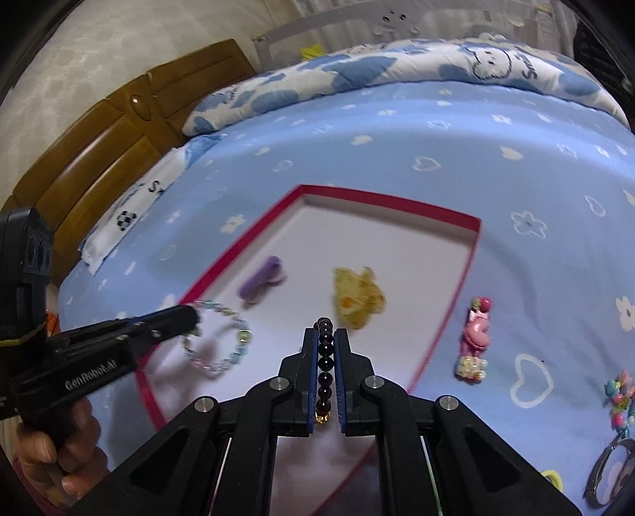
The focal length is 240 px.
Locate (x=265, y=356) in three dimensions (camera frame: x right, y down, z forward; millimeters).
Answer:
(-45, 66, 182)

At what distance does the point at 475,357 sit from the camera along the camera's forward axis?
125 millimetres

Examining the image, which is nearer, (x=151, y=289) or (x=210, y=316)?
(x=210, y=316)

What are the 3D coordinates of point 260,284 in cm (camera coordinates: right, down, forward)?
(-5.8, 1.1, 22.5)

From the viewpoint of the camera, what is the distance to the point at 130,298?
32.1 cm

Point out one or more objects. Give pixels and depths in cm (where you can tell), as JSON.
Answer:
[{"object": "pink flamingo clip", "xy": [476, 337], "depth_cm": 13.0}, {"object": "folded blue-and-white quilt", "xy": [397, 68], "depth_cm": 55.5}, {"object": "watch-like band", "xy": [607, 476]}, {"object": "pastel glass-bead bracelet", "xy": [222, 341]}, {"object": "yellow hair clip", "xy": [359, 296], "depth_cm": 16.8}, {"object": "purple hair clip", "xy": [260, 280], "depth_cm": 22.0}]

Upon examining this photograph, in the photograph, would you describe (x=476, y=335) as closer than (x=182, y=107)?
Yes

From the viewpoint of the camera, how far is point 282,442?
13.3cm

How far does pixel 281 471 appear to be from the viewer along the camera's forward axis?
0.119 metres

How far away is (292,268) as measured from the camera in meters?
0.235

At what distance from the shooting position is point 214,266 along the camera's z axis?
0.781 feet

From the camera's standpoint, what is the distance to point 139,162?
0.833 meters

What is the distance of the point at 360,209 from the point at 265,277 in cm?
11.9

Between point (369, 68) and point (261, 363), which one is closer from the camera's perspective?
point (261, 363)

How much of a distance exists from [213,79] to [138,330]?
1.588 metres

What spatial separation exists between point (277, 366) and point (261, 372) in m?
0.014

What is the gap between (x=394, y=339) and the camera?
15.9 cm

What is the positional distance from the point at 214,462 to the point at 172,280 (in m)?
0.319
